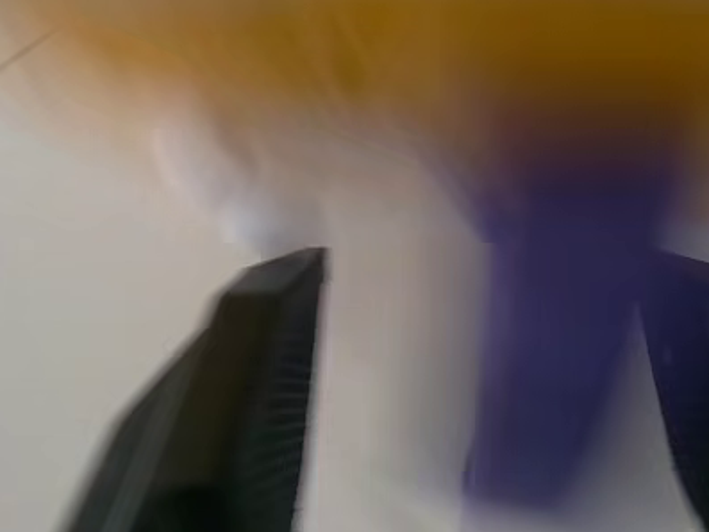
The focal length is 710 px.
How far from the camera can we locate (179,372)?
0.242ft

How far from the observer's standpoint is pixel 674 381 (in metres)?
0.084

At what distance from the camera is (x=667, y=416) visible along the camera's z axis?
86 millimetres

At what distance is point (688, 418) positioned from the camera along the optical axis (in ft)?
0.267

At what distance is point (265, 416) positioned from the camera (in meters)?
0.072

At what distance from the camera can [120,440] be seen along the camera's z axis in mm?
73

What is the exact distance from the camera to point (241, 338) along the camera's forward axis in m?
0.075

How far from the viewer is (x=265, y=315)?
0.254 ft
